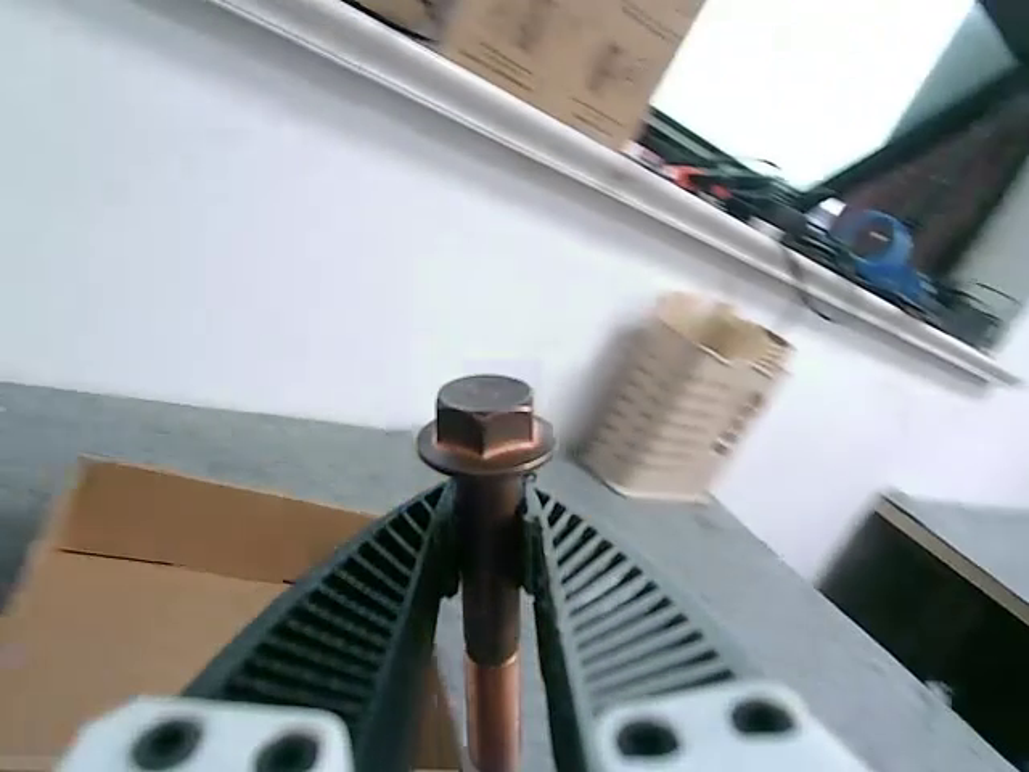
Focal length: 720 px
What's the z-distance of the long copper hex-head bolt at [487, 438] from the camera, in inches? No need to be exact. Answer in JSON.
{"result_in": 4}
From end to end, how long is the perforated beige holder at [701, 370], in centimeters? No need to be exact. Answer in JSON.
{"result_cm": 20}
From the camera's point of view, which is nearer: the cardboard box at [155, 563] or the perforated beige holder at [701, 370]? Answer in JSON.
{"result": "cardboard box"}
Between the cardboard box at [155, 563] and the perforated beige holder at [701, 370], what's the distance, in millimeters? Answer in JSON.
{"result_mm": 449}
